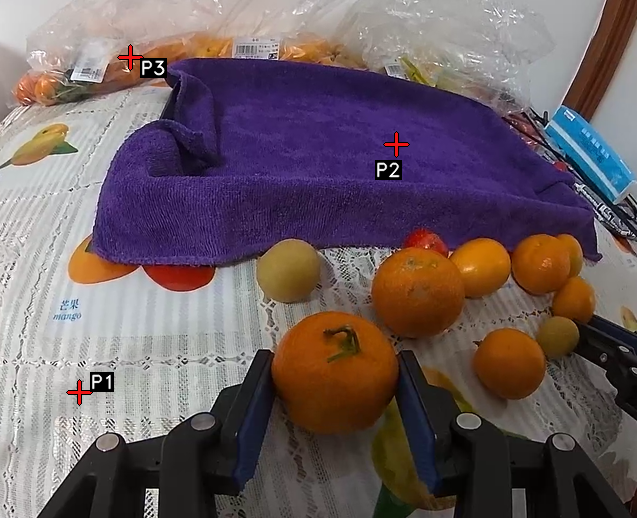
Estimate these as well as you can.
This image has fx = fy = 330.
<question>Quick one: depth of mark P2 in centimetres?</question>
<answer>26.4 centimetres</answer>
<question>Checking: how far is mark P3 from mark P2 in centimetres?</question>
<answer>27.0 centimetres</answer>
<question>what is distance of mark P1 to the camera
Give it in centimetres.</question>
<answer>9.8 centimetres</answer>
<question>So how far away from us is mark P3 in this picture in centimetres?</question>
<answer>23.8 centimetres</answer>
